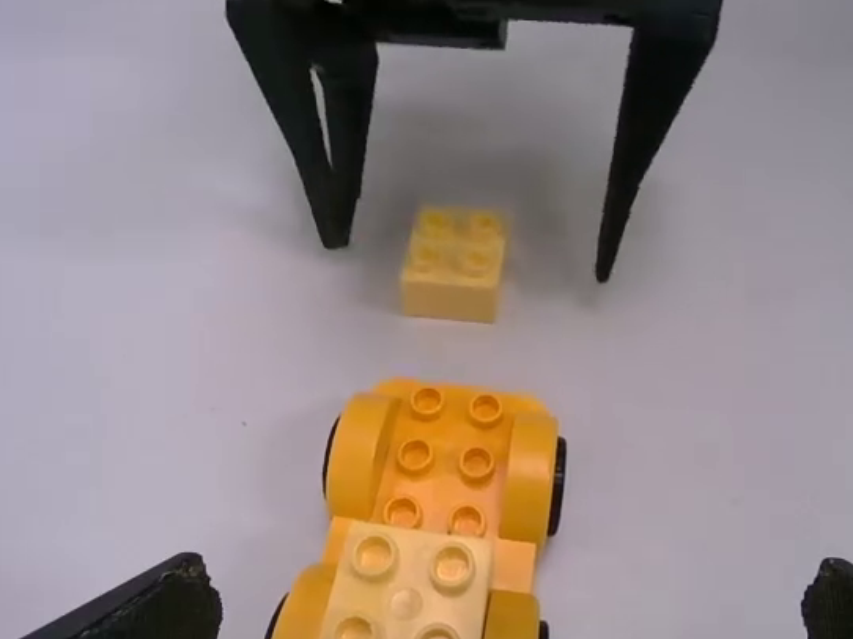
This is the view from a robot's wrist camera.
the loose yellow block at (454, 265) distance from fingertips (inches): 5.0
